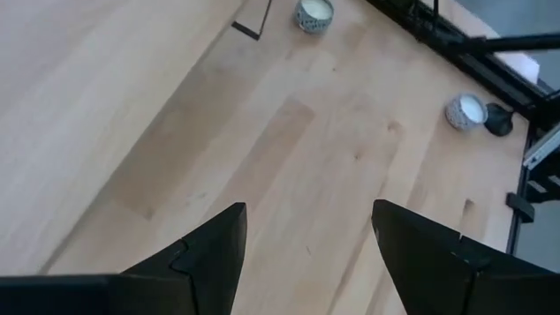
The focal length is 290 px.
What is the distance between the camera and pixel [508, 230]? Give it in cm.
I'd estimate 46.0 cm.
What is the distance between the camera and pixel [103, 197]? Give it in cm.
I'd estimate 19.2 cm.
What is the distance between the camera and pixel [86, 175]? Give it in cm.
I'd estimate 18.5 cm.
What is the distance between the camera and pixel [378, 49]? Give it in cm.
I'd estimate 51.0 cm.
